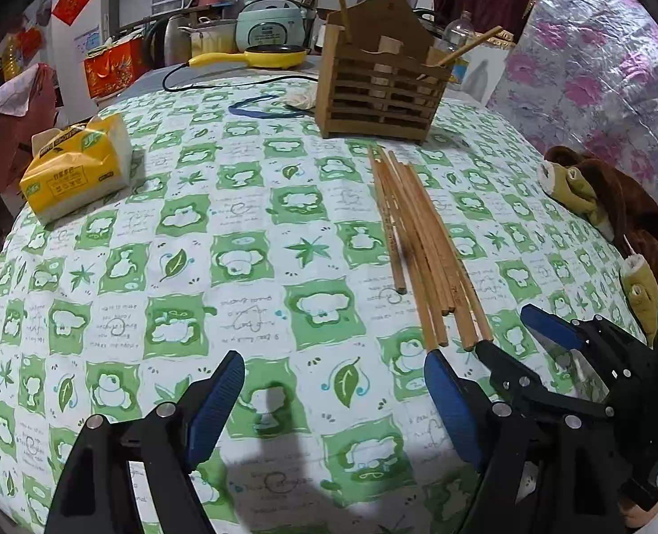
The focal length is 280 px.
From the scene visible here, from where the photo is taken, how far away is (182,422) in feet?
0.218

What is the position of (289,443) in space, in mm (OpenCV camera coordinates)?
(-21, 90, 119)

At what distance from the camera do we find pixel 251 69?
0.498 m

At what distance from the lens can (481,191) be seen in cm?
28.9

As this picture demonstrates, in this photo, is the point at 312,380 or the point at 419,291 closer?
the point at 312,380

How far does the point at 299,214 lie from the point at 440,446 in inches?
7.65

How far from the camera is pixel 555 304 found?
0.202 m

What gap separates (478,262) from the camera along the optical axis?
217mm

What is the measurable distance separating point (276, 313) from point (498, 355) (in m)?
0.145

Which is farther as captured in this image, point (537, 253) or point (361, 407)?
point (537, 253)

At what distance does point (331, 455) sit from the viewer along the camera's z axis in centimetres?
11.7

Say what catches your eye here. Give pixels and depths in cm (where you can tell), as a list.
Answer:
- yellow tissue pack (78, 165)
- brown plush toy (602, 196)
- blue band (261, 107)
- yellow pan (261, 59): 47.9 cm
- slatted wooden utensil holder (379, 98): 27.2 cm
- green-and-white checked tablecloth (178, 291): 16.1 cm

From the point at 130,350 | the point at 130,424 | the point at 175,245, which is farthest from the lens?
the point at 175,245

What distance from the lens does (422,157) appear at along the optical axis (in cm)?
30.8

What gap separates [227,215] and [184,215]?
0.124ft

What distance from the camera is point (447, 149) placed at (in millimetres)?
338

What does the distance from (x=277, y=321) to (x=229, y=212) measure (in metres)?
0.103

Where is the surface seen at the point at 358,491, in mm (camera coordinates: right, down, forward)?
(15, 115, 106)
